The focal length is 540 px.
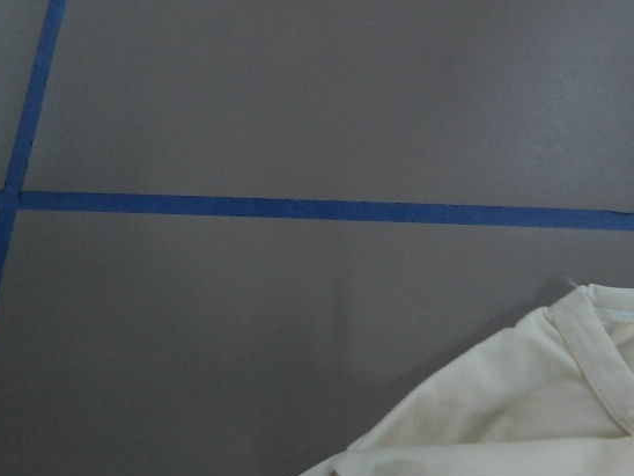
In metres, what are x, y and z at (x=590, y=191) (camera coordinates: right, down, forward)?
(0.134, -0.023, 0.264)

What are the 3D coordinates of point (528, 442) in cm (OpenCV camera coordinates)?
(8.5, 8.3, 21.6)

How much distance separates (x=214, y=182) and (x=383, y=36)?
0.124m

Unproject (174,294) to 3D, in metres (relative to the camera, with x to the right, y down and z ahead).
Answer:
(-0.068, 0.027, 0.256)

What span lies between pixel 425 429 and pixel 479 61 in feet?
0.627

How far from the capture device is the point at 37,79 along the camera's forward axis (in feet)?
0.980

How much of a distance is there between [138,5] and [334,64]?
0.121 meters

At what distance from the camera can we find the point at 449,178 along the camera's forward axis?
0.270 meters

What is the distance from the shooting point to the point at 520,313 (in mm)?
247

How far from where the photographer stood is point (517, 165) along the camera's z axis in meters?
0.270

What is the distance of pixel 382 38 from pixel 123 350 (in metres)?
0.210

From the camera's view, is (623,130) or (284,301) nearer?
(284,301)

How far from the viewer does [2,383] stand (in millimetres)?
246

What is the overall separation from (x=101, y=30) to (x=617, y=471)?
1.092 feet

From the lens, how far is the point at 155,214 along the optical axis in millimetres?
270

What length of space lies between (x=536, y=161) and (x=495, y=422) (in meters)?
0.129

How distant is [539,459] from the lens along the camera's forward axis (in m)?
0.208

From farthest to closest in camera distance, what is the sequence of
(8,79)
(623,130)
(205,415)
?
(8,79) → (623,130) → (205,415)

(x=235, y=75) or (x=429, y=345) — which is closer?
(x=429, y=345)

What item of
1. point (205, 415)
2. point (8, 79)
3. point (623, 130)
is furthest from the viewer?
point (8, 79)

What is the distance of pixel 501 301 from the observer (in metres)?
0.249

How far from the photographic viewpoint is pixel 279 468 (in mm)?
230
